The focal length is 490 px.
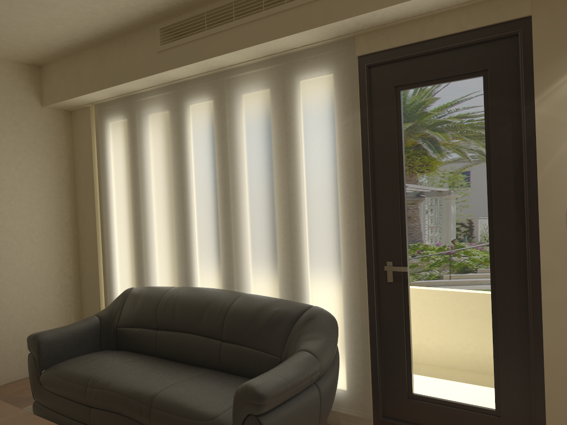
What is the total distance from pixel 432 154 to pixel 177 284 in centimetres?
241

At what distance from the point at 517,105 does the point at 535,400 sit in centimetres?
159

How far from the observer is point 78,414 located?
3.34m

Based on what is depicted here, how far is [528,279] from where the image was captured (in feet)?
8.60

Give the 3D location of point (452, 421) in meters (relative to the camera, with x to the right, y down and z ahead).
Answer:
(1.01, 1.24, 2.92)

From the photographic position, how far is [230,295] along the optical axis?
3.50 m

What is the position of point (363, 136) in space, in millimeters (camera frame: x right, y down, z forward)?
(514, -490, 3157)

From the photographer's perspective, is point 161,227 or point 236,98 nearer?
point 236,98

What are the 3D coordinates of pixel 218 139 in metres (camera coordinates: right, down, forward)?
(-0.51, -0.58, 3.87)

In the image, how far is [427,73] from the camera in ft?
9.58

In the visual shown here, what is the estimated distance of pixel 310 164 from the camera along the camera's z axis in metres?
3.38

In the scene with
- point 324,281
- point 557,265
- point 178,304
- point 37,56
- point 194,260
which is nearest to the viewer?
point 557,265

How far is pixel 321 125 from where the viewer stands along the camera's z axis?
10.9 ft

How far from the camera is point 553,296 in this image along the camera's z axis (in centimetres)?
256

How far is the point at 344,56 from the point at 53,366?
3.01m

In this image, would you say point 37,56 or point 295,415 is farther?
point 37,56

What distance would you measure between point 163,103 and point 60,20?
97 centimetres

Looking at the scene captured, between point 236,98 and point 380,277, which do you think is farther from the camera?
point 236,98

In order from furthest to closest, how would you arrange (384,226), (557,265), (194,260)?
(194,260), (384,226), (557,265)

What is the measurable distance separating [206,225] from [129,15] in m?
1.70

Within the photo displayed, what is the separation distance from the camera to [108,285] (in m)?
4.81

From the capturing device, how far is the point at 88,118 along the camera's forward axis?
4921 millimetres

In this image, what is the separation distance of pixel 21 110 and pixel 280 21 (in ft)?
9.66
